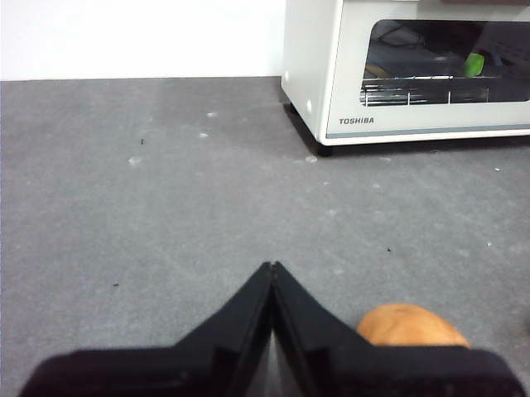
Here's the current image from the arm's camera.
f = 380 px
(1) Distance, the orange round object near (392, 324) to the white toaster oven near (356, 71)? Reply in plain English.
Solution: The distance of the orange round object near (392, 324) from the white toaster oven near (356, 71) is about 279 millimeters.
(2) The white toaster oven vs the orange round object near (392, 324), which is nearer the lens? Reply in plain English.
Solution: Of the white toaster oven and the orange round object near (392, 324), the one in front from the camera's view is the orange round object.
